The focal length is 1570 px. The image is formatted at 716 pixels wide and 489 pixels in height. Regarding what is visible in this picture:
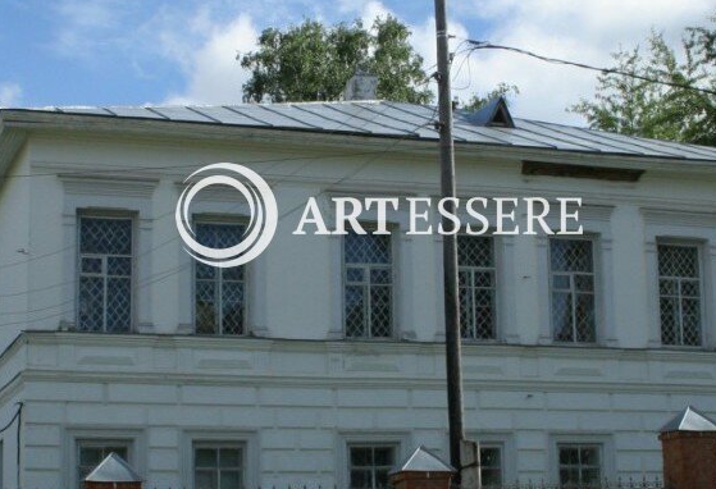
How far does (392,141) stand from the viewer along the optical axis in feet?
68.9

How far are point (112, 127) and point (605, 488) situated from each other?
8.04 m

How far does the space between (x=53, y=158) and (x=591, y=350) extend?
25.6ft

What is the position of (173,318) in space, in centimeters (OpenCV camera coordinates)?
(-234, 93, 2001)

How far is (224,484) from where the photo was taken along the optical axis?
2010 centimetres

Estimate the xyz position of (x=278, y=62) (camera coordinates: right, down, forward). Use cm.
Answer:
(-207, -475, 4080)

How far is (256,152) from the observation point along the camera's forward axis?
67.9 feet

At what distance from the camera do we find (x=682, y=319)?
22.8 m

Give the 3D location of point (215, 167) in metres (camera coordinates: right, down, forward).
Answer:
(-1.85, -1.01, 20.47)

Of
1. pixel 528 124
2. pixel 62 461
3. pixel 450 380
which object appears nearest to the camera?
pixel 450 380

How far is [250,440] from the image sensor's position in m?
20.1

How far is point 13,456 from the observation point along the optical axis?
1973cm

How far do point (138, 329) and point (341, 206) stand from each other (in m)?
3.22

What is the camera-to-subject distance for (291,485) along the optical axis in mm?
19902

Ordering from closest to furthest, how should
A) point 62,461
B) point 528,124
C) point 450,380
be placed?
point 450,380 → point 62,461 → point 528,124

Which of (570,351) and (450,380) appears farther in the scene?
(570,351)

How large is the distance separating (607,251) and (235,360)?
575cm

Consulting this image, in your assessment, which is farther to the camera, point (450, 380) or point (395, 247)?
point (395, 247)

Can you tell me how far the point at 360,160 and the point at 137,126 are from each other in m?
3.16

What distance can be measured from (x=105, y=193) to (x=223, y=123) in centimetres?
176

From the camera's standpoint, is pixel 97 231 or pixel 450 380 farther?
pixel 97 231

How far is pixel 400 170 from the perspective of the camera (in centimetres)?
2137

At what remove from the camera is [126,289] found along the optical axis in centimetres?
2007
